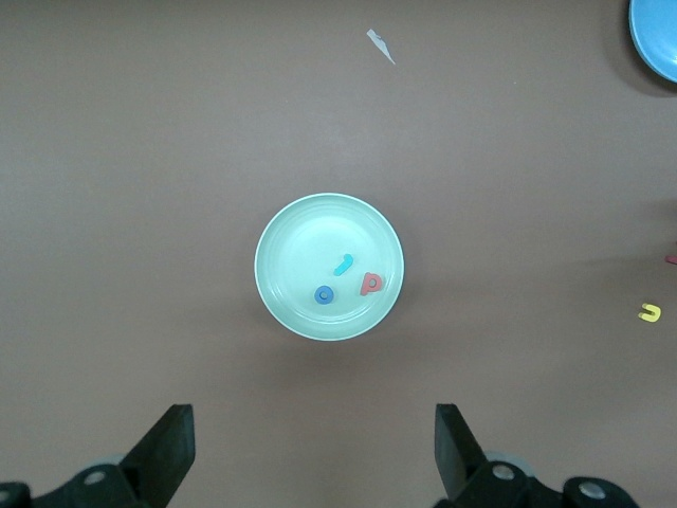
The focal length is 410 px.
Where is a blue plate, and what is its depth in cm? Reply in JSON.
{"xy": [652, 37], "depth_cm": 52.6}
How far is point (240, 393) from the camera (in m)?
0.588
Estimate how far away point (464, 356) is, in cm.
58.3
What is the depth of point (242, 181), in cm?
55.4
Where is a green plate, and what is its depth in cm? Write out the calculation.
Pixel: (330, 259)
Opposite edges: (255, 267), (403, 267)
Span in pixels = 403 − 255 = 148 px
Physical span ≈ 19.6 cm
Depth = focal length × physical span ÷ span in pixels = 410 × 19.6 ÷ 148 = 54.3 cm
